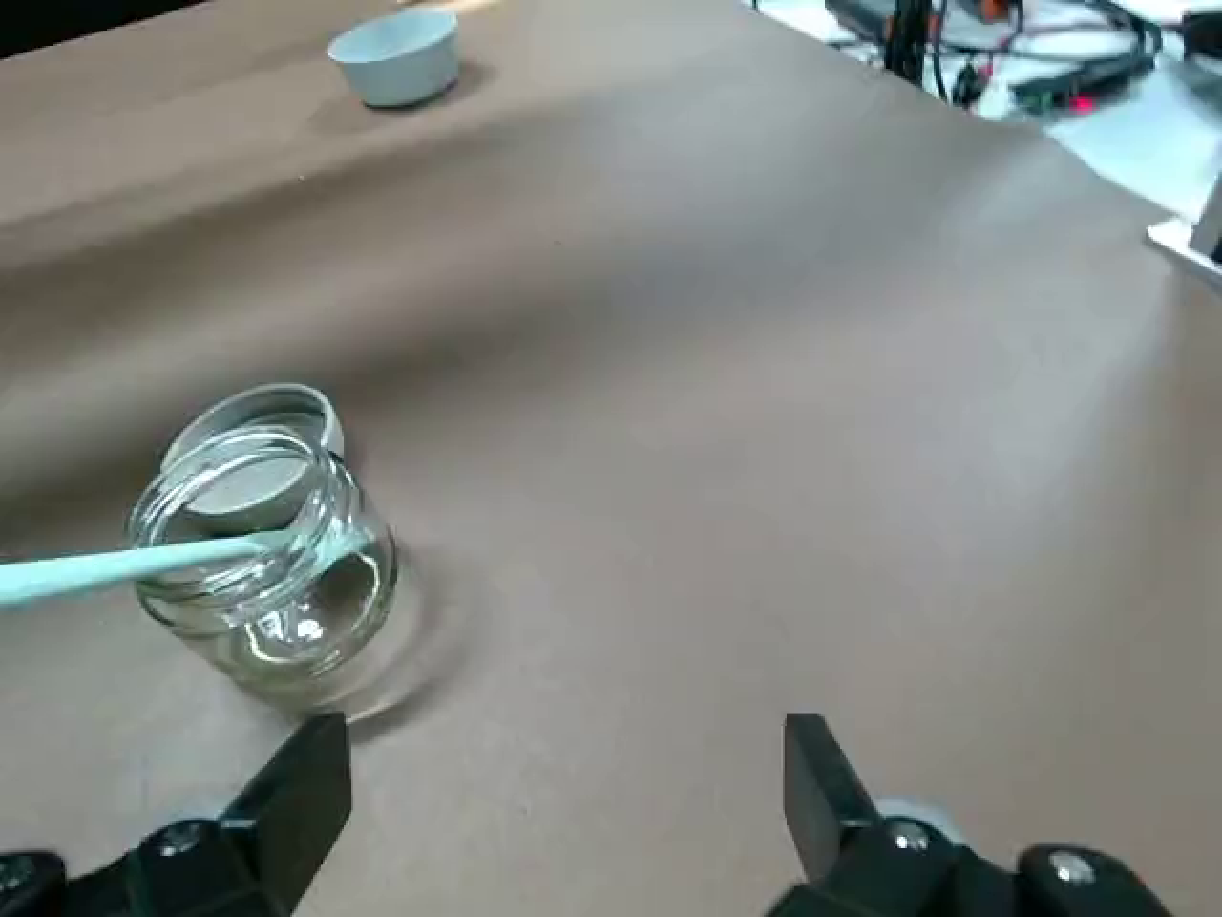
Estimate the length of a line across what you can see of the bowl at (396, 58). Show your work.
Physical size ≈ 10.8 cm
Opposite edges: (331, 58), (457, 58)
Size in the image = 457 - 331 = 126 px
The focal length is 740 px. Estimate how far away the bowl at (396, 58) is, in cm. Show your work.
Depth = focal length · physical size / size in the image = 740 · 10.8 / 126 = 63.4 cm
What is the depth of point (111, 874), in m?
0.10
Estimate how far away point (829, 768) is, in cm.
11.6
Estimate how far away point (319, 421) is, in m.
0.36
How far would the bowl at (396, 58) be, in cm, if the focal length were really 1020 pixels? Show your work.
Depth = focal length · physical size / size in the image = 1020 · 10.8 / 126 = 87.4 cm
